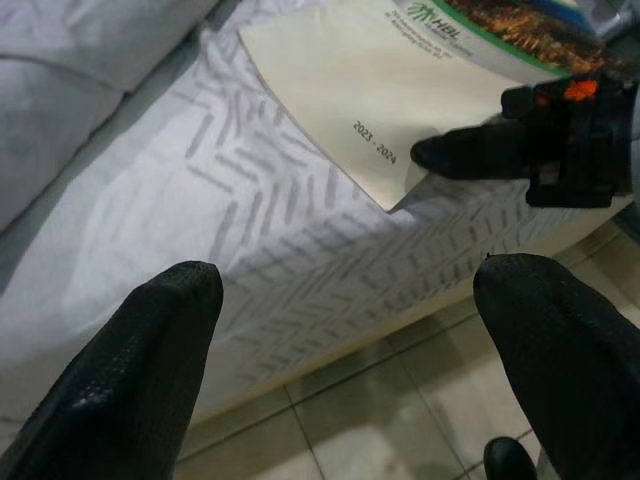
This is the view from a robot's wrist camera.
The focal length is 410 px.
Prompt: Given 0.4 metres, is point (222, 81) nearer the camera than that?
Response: Yes.

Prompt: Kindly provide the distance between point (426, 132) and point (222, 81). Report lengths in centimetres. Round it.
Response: Just about 15 centimetres.

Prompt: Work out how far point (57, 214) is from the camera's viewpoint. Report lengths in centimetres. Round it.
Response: Depth: 23 centimetres.

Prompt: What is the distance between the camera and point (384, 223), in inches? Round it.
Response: Depth: 10 inches.

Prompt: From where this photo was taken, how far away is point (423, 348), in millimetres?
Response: Depth: 674 millimetres.

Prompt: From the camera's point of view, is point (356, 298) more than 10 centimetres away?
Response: Yes.

